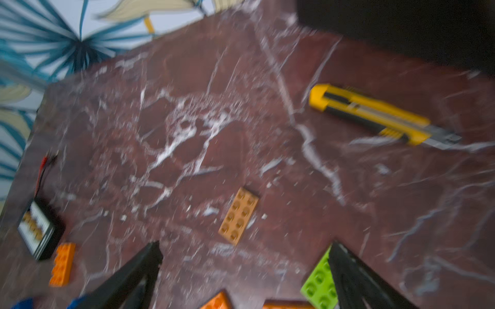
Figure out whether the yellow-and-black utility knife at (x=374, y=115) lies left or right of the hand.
Right

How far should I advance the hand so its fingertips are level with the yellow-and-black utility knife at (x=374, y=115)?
~14.2 centimeters

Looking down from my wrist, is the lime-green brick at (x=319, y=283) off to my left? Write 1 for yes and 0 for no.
0

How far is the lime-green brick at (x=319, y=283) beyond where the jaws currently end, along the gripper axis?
~4.8 centimeters

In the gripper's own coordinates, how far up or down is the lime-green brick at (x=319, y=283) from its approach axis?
11.8 centimeters down

